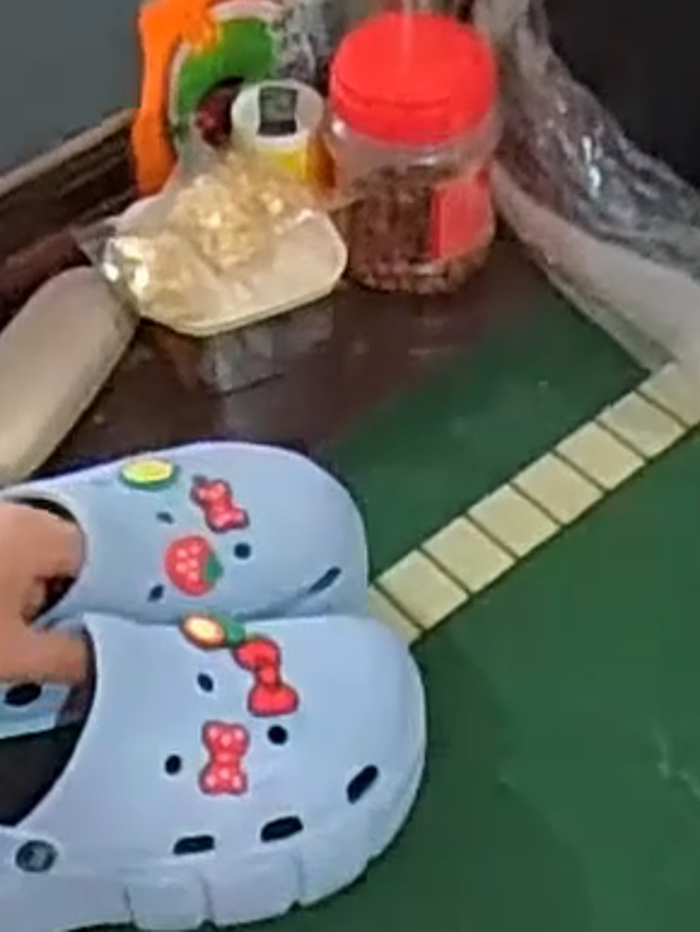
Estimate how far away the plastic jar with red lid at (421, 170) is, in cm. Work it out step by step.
Opposite edges: (410, 11), (410, 294)
True span ~ 15.6 cm
Apparent span = 294 - 11 = 283 px
Focal length ~ 1590 px
Depth = focal length * true span / apparent span = 1590 * 15.6 / 283 = 87.6 cm
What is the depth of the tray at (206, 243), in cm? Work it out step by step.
Opposite edges: (131, 307), (320, 197)
True span ~ 11.7 cm
Apparent span = sqrt((320 - 131)**2 + (307 - 197)**2) = 219 px
Depth = focal length * true span / apparent span = 1590 * 11.7 / 219 = 84.9 cm
